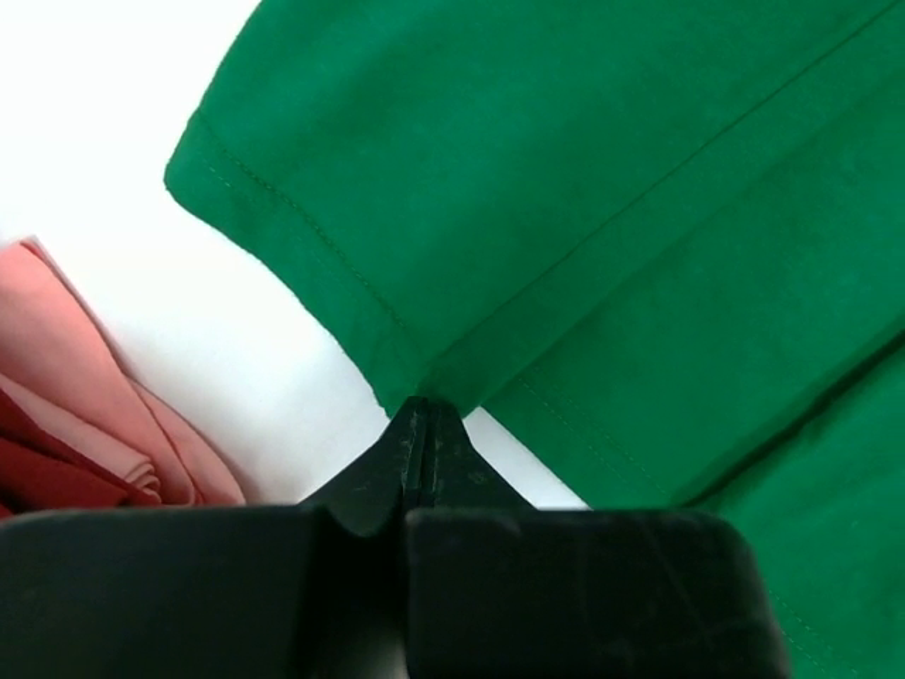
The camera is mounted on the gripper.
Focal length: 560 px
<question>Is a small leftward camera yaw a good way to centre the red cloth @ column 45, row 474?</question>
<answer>Yes</answer>
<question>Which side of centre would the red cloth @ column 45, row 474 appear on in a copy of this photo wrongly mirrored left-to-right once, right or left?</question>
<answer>Right</answer>
